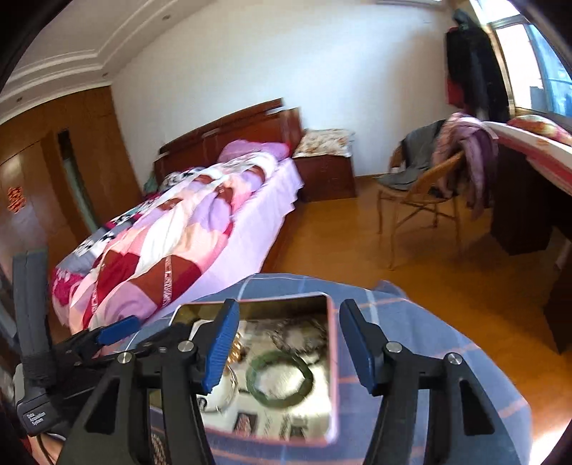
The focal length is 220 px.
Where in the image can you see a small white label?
[36,419]

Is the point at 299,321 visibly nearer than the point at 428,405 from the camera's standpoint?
No

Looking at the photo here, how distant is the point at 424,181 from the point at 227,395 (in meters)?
0.943

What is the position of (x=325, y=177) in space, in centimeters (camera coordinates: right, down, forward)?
(32.6, -61.0, 188.7)

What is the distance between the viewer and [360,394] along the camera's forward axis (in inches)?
6.40

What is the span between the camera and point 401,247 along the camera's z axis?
122.0 centimetres

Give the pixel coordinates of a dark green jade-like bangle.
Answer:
[281,381]

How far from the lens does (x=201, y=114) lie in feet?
6.914

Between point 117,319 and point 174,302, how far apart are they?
0.627ft

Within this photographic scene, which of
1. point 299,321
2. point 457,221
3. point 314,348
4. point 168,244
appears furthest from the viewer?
point 457,221

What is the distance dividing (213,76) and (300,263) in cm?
226.0

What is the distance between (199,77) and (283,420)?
114.44 inches

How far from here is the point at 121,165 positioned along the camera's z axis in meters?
2.493

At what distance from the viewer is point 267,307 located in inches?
9.53

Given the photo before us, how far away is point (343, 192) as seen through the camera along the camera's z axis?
1925mm

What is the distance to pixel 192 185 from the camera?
4.588ft

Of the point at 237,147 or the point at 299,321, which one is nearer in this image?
the point at 299,321

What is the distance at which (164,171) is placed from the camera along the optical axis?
2.402 metres

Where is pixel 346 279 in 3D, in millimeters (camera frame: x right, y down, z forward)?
(314, 182, 1150)
